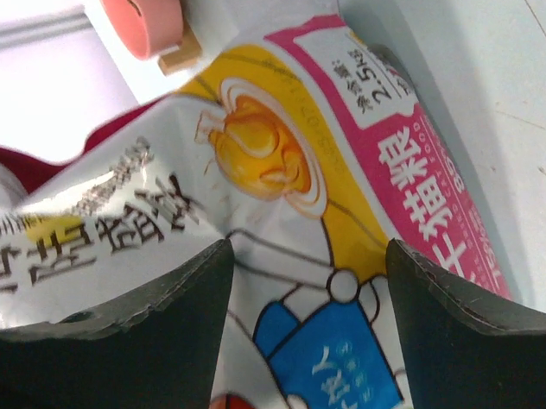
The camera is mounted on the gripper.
How far from the camera would you say the spot at pixel (105, 129) is?

17 cm

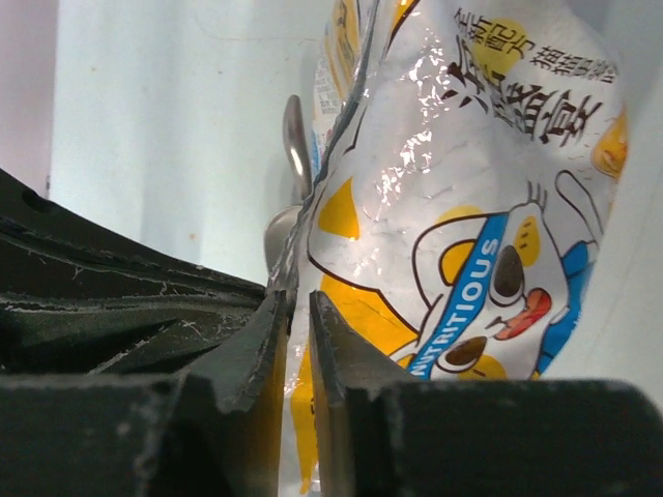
How far from the camera would you say the spot at pixel (207, 72) is?

46 cm

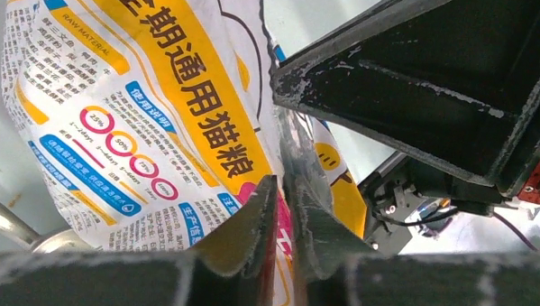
How far from the camera would you say the spot at pixel (3, 234) is?

32 cm

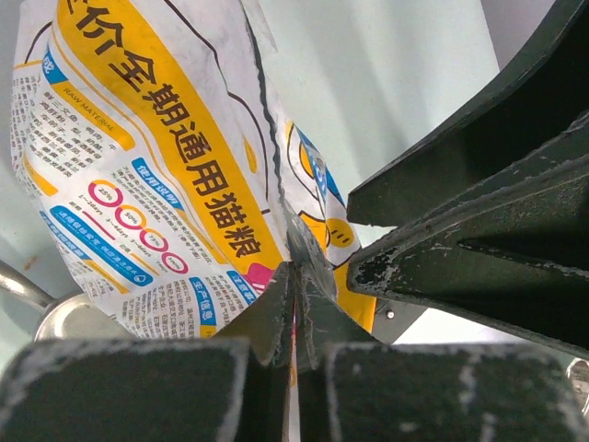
How far from the camera would you say the spot at pixel (486, 245) is?

11 cm

